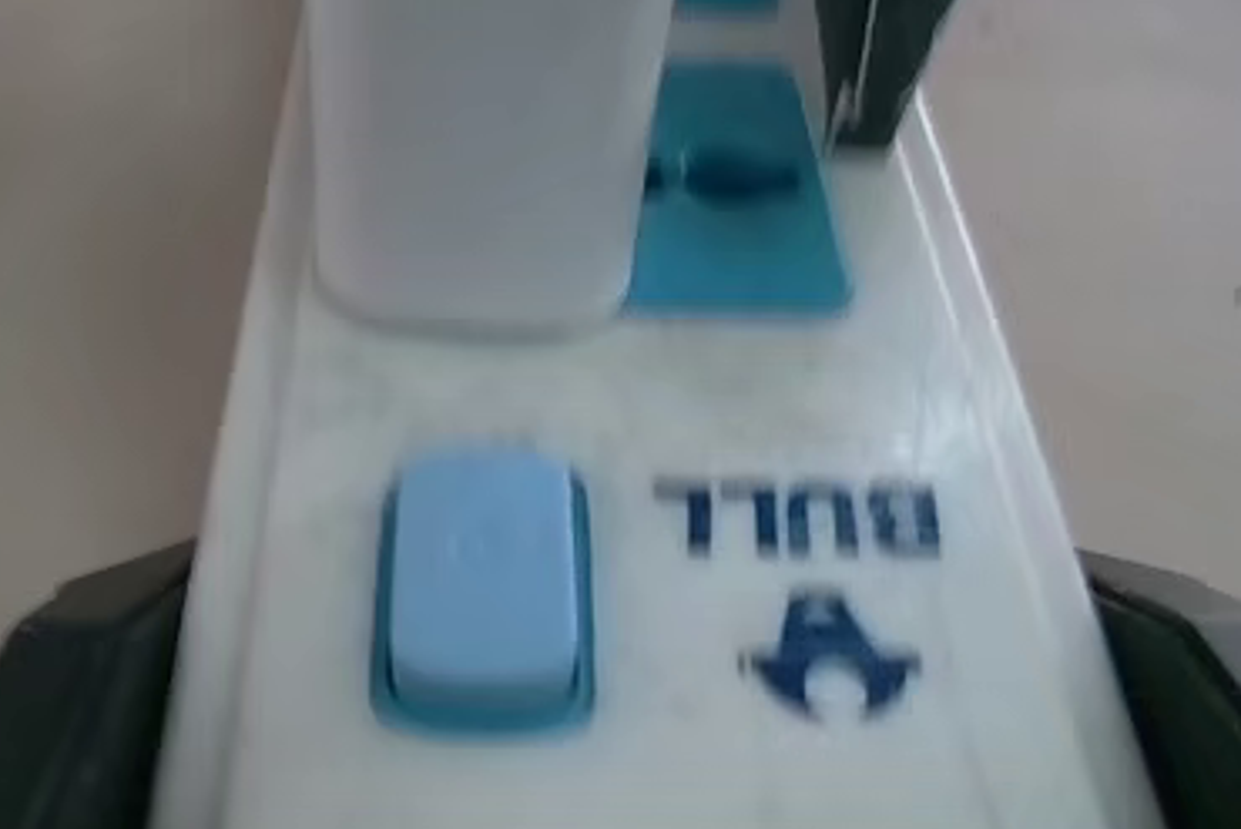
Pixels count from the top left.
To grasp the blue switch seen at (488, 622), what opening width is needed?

1.2 cm

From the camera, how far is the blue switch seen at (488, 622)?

7.9 cm

